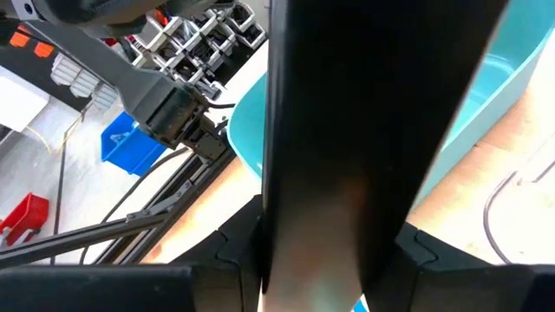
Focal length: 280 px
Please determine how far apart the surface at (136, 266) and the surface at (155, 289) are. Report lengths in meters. 0.004m.
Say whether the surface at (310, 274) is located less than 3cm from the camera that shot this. Nope.
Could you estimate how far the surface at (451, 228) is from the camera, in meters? 0.249m.
